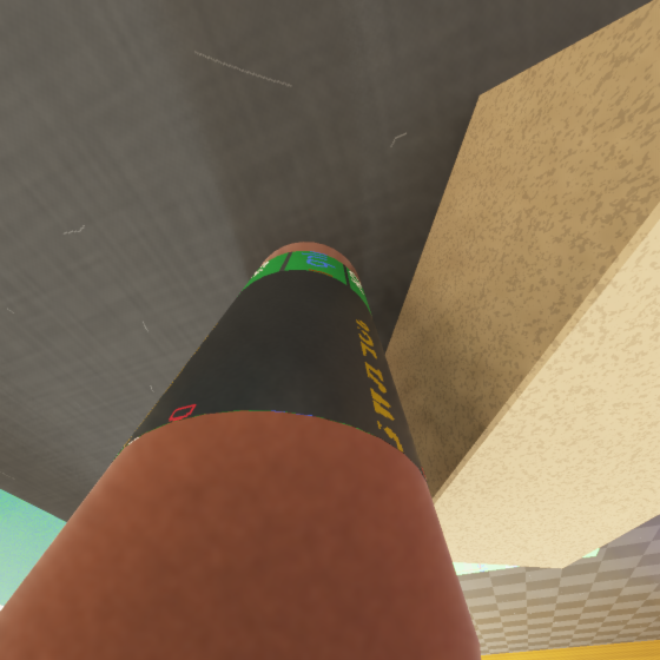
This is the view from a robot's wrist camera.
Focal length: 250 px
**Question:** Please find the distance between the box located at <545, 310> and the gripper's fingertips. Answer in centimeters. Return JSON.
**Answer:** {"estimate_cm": 8.4}

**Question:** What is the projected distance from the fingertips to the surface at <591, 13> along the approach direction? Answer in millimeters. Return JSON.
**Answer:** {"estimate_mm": 27}

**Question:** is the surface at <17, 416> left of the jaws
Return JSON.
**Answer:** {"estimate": true}

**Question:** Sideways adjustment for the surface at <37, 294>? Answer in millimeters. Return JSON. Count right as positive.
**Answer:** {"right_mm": -128}

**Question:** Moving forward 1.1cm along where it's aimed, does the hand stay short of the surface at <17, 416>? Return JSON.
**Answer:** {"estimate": true}

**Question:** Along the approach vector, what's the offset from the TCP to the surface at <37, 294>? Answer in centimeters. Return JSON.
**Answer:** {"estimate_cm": 2.7}

